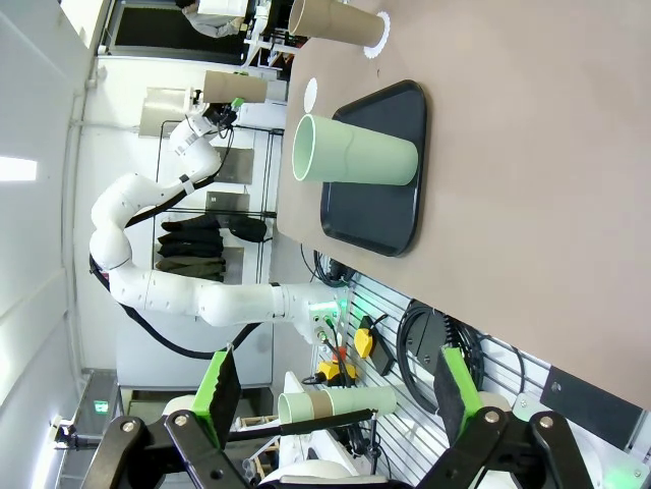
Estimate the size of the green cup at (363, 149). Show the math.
Actual span ~ 17.3 cm
Endpoints: (293, 147), (417, 152)
Span in the image = sqrt((417 - 293)**2 + (152 - 147)**2) = 124 px
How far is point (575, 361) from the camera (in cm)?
26.3
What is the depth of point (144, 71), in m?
3.681
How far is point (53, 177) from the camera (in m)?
2.960
